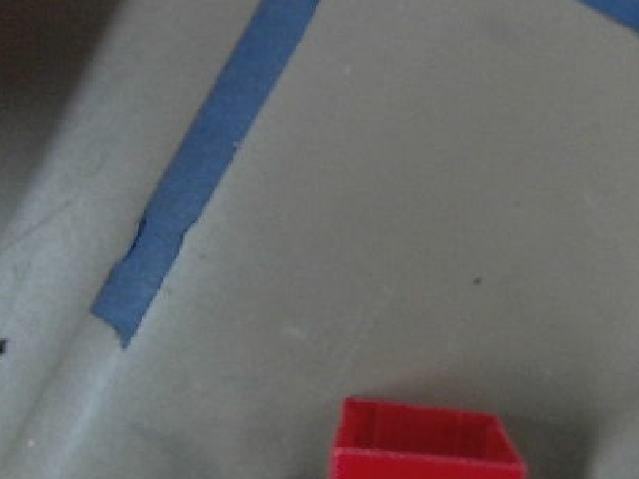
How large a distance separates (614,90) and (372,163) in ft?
0.156

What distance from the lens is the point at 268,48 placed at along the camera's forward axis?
5.67 inches

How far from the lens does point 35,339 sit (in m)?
0.151

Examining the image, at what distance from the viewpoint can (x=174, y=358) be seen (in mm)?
149

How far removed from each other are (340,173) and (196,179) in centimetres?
2.8

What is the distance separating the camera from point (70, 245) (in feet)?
0.490

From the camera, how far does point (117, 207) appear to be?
148 millimetres

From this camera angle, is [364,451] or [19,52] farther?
[19,52]

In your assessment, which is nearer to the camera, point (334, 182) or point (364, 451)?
point (364, 451)

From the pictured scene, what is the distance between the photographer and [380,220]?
0.472 ft

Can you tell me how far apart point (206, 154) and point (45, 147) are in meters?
0.032

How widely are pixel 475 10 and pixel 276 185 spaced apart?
0.165 feet

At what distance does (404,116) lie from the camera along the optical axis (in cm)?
14.3

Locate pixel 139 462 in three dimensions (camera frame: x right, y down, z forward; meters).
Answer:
(-0.037, 0.046, 0.150)

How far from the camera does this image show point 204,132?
146 mm

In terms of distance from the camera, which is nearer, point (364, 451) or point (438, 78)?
point (364, 451)

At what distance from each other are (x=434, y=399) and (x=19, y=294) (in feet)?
0.282

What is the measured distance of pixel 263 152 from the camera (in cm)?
14.5

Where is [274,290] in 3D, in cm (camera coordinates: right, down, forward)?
(-0.9, 1.0, 14.6)

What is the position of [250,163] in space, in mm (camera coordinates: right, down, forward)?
(-13, -15, 145)

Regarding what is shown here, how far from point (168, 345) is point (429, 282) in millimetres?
54
